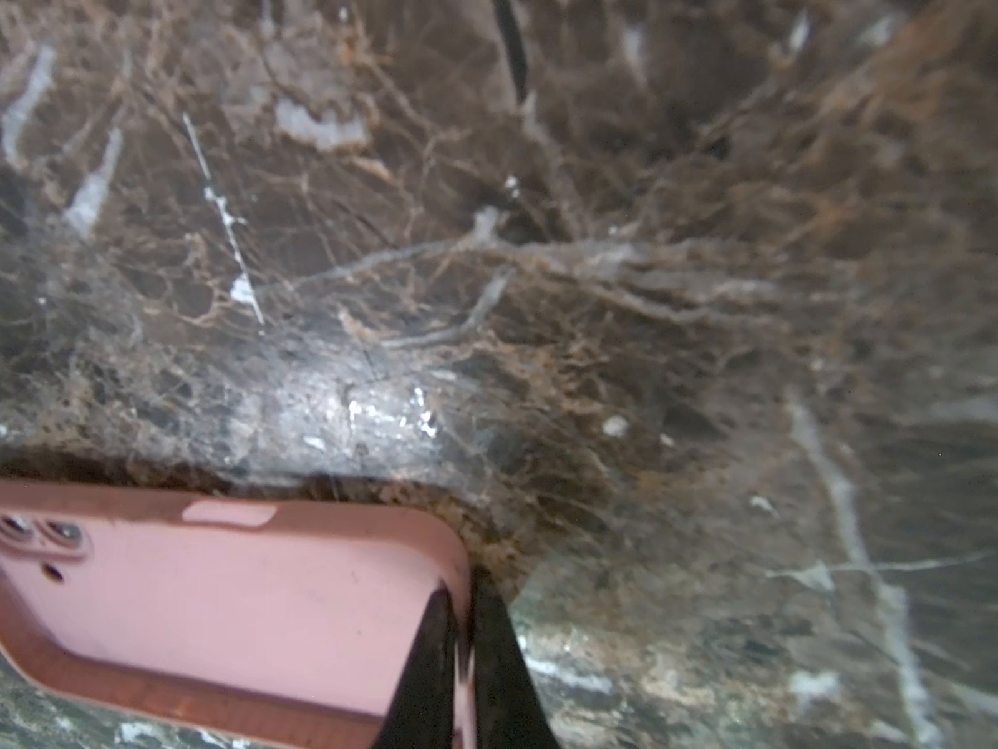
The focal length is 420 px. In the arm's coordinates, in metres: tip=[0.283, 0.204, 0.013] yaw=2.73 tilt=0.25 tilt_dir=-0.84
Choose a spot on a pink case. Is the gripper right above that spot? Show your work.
Pink case: pixel (205, 597)
Spot straight below the gripper: (464, 601)
Offset right in the image ≈ -0.071 m
Offset up in the image ≈ -0.013 m
Image right, in the arm's axes = (cos(yaw), sin(yaw)) = (cos(2.73), sin(2.73)) = (-0.916, 0.400)
Image up, in the arm's axes = (-sin(yaw), cos(yaw)) = (-0.400, -0.916)
Move = offset right × image right + offset up × image up = -0.071 × (-0.916, 0.400) + (-0.013) × (-0.400, -0.916) = (0.070, -0.016) m
Target = tip + move = (0.283, 0.204) + (0.070, -0.016) = (0.353, 0.188) m
Distance to move = √(0.070² + (-0.016)²) = 0.072 m
Lined up (within 0.02 m)? 0.072 ≥ 0.02, so no
